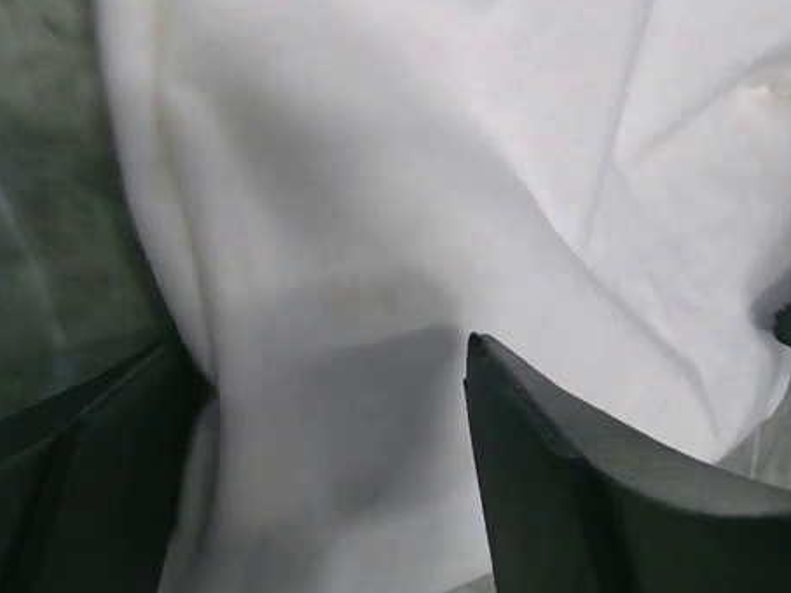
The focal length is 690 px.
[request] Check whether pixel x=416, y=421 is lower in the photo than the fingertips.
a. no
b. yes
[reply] b.
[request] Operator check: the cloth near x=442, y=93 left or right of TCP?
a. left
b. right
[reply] b.
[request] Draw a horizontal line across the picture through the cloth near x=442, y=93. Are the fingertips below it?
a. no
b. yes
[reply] b.
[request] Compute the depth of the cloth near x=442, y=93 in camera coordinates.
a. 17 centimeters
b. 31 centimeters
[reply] a.
